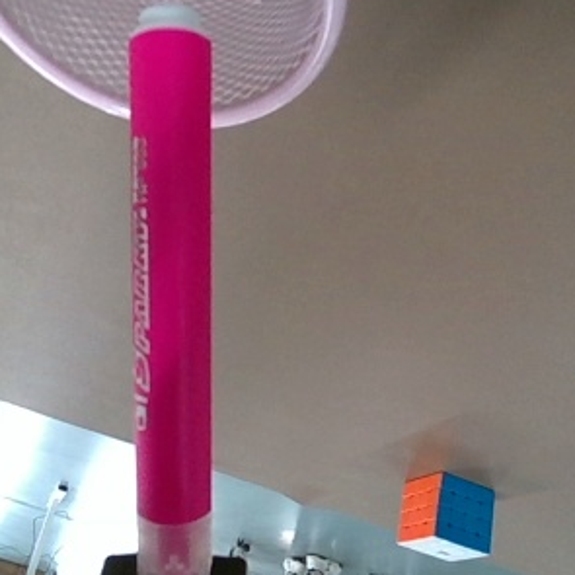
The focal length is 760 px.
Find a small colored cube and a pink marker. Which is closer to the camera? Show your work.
Small colored cube: pixel (445, 509), depth ≈ 64.9 cm
Pink marker: pixel (168, 63), depth ≈ 12.7 cm
Compare the depths: 12.7 < 64.9
Answer: pink marker
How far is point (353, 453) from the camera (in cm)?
67.2
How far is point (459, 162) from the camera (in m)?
0.323
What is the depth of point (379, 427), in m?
0.603
